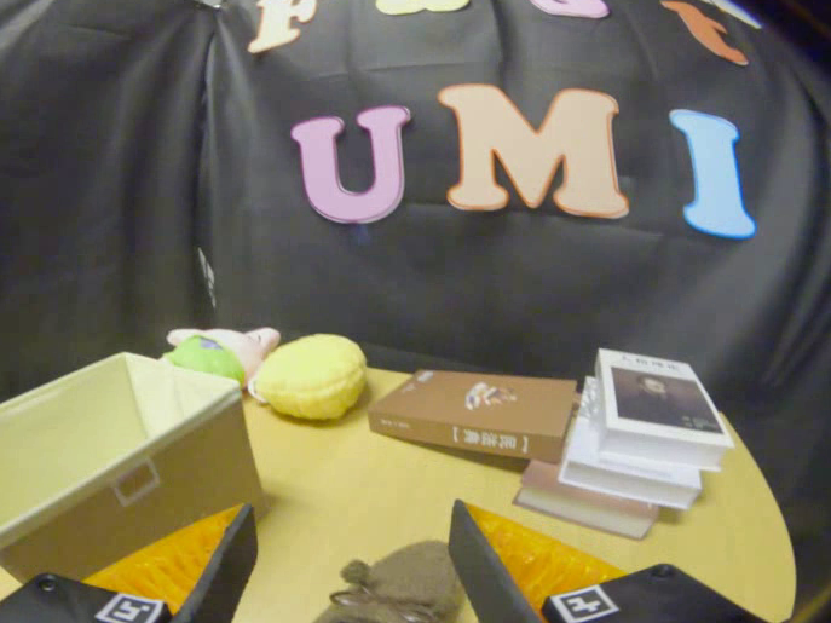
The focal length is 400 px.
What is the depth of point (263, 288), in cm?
102.3
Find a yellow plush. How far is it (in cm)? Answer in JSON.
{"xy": [307, 382], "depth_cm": 54.6}
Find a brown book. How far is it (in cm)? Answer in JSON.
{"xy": [485, 413], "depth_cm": 47.6}
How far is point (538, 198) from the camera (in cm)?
63.6
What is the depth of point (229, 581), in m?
0.101
